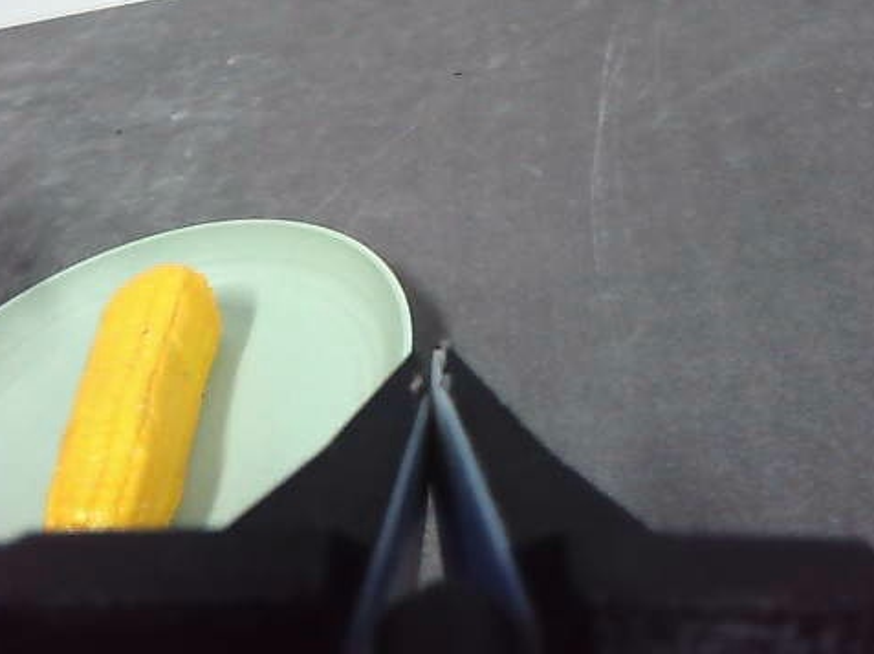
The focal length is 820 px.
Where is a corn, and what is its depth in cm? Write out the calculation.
Pixel: (121, 462)
Endpoints: (80, 389), (197, 418)
Size in pixels = √((197 − 80)² + (418 − 389)²) = 121 px
Actual size ≈ 4.0 cm
Distance = focal length × actual size / size in pixels = 820 × 4.0 / 121 = 27.1 cm
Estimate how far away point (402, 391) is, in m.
0.112
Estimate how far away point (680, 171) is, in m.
0.376
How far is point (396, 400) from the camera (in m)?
0.109
